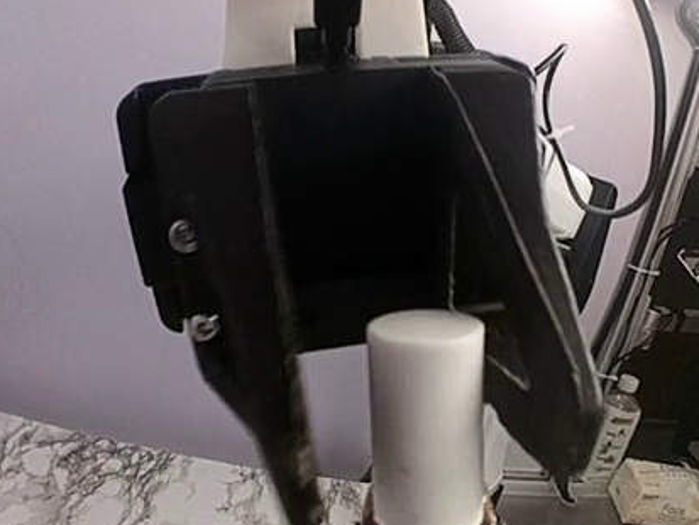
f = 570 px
**Question:** If I'm looking through this camera, how far away is point [4, 146]?
[A] 628 mm [B] 321 mm [C] 164 mm
**Answer:** A

**Question:** Find the distance between point [63, 253] and the camera.
[A] 113 mm [B] 371 mm [C] 673 mm [D] 205 mm
**Answer:** C

**Question:** Pick the farther one: point [163, 126] or point [126, 517].
[A] point [163, 126] [B] point [126, 517]
**Answer:** B

**Question:** depth from camera for point [12, 395]
[A] 1491 mm [B] 721 mm
**Answer:** B

